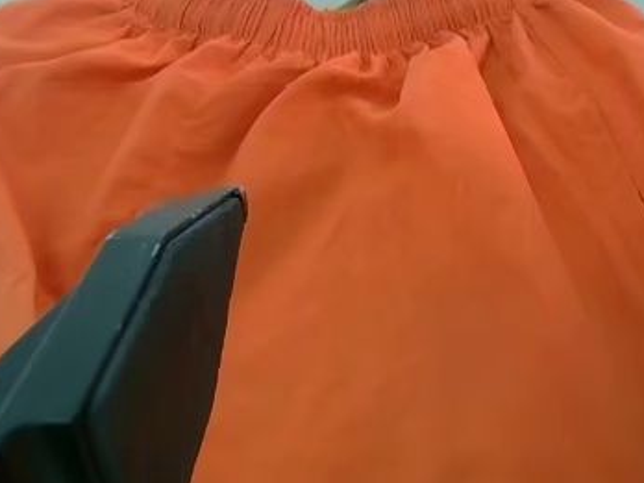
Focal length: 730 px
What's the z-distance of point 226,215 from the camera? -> 3.9 in.
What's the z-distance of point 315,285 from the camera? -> 9.6 in.
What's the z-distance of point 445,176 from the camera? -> 9.5 in.
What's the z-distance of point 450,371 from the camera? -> 8.3 in.
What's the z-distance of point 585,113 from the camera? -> 9.6 in.
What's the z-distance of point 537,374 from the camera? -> 7.8 in.
